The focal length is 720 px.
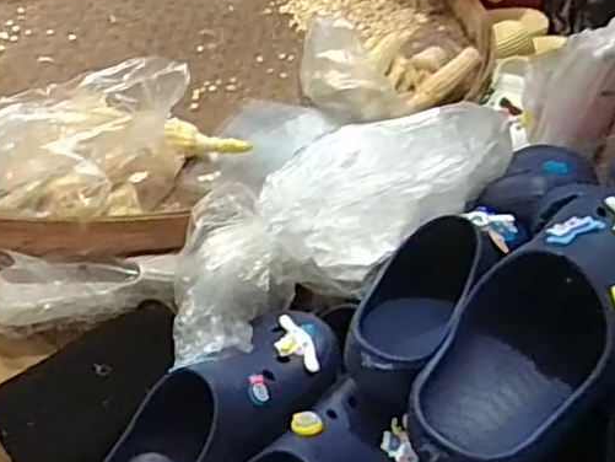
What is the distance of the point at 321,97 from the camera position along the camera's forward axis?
104.3 centimetres

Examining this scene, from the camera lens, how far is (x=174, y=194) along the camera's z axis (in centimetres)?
87.1

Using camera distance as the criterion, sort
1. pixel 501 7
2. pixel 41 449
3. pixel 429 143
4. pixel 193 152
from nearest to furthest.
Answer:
pixel 41 449
pixel 429 143
pixel 193 152
pixel 501 7

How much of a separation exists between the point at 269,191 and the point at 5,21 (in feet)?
2.185

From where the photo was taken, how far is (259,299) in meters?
0.688

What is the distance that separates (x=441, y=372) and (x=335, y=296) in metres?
0.198

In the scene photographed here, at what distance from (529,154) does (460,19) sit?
1.785 ft

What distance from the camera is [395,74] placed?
109.0cm

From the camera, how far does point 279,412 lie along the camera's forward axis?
0.626m

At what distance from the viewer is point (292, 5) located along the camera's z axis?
1.333 metres

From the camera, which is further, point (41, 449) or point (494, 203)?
point (494, 203)

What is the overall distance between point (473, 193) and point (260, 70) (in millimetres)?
487

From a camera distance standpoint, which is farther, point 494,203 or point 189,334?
point 494,203

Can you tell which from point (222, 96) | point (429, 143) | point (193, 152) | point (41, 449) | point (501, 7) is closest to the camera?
point (41, 449)

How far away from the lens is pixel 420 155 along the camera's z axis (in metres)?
0.759

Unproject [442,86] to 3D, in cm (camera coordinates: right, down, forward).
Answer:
(19.5, -21.3, 108.1)

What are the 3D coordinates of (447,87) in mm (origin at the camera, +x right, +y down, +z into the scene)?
(202, -211, 1083)

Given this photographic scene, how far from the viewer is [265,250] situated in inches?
27.10

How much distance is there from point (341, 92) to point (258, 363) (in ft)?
1.635

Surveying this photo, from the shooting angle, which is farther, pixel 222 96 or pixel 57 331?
pixel 222 96

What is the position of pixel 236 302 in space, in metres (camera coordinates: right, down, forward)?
(-0.068, 0.067, 0.681)

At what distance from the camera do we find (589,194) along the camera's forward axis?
2.194 ft

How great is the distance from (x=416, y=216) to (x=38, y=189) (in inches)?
15.98
